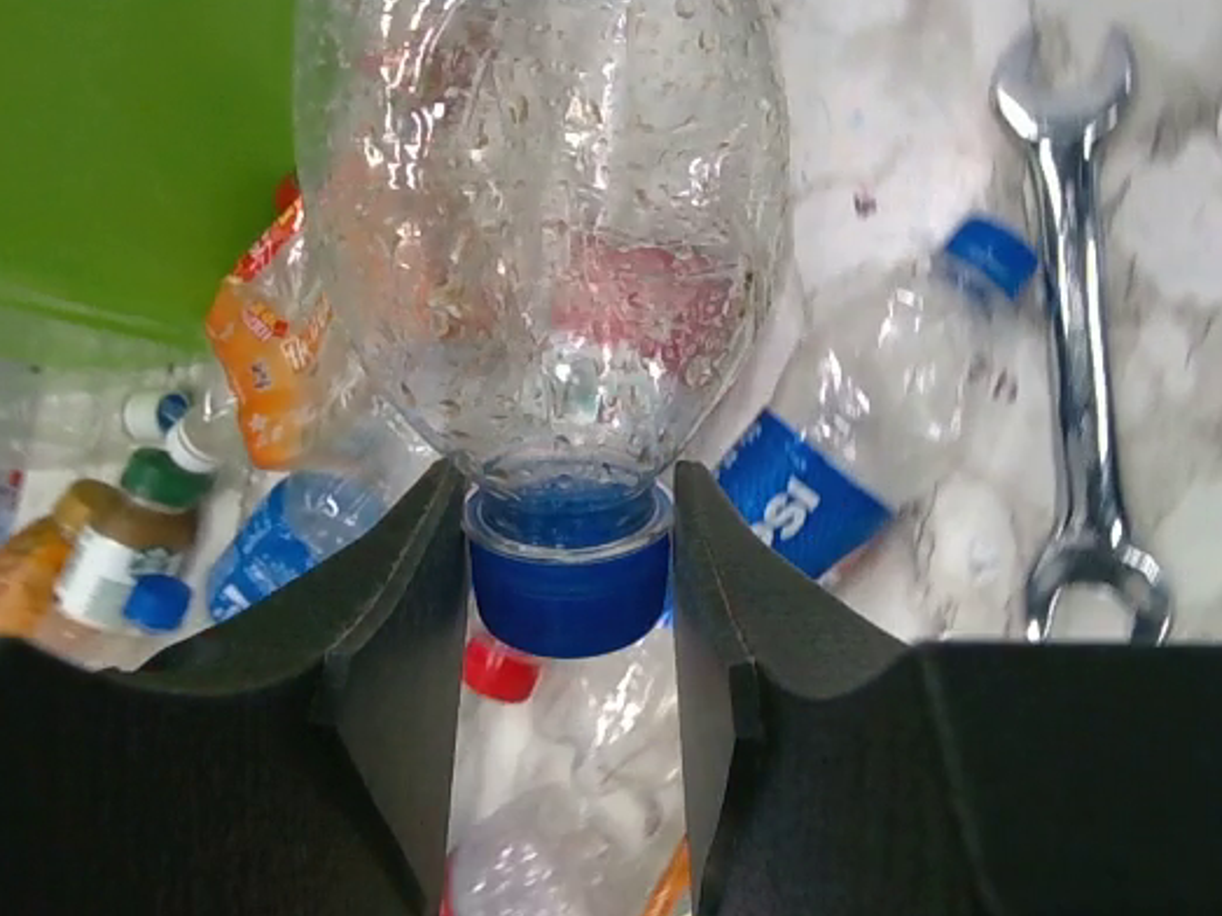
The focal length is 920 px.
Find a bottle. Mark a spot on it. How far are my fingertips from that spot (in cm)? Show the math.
Where the fingertips would meet: at (573, 485), depth ~ 14.9 cm
Bottle: at (543, 122), depth ~ 9.4 cm
Ahead = object depth - fingertip depth = 9.4 - 14.9 = -5.5 cm
Right of the fingertips ~ -0.1 cm
Down from the fingertips ~ -4.4 cm
Distance = sqrt(ahead**2 + right**2 + down**2) = sqrt((-5.5)**2 + (-0.1)**2 + (-4.4)**2) = 7.0 cm
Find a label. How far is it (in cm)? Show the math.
Location: (807, 510)
Edge pixels: (734, 450), (855, 549)
Span in the image = sqrt((855 - 734)**2 + (549 - 450)**2) = 156 px
Real span ~ 5.1 cm
Distance from the camera = focal length * real span / span in the image = 920 * 5.1 / 156 = 30.1 cm
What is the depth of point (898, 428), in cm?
33.4
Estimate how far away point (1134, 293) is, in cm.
30.7
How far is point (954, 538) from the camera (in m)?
0.319
